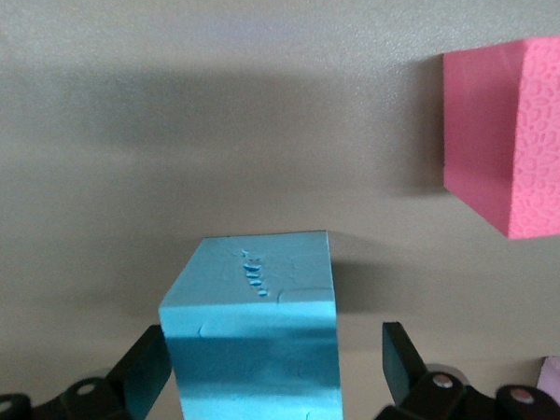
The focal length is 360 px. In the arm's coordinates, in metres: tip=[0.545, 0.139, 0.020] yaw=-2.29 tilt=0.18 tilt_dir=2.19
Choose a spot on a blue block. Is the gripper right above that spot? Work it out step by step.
Blue block: at (252, 345)
Going straight down, the gripper lands at: (277, 328)
Gap right in the picture ~ -0.004 m
Gap up in the picture ~ 0.020 m (as if seen from straight overhead; perspective puts the point's pixel below the landing spot)
Picture right, in the arm's axes = (cos(yaw), sin(yaw)) = (cos(-2.29), sin(-2.29)) = (-0.659, -0.752)
Picture up, in the arm's axes = (-sin(yaw), cos(yaw)) = (0.752, -0.659)
Move = gap right * picture right + gap up * picture up = -0.004 * (-0.659, -0.752) + 0.020 * (0.752, -0.659) = (0.018, -0.010) m
New position = tip + move = (0.545, 0.139) + (0.018, -0.010) = (0.563, 0.129) m
Distance to move = sqrt(0.018**2 + (-0.010)**2) = 0.021 m
Lined up (within 0.02 m)? 0.021 >= 0.02, so no
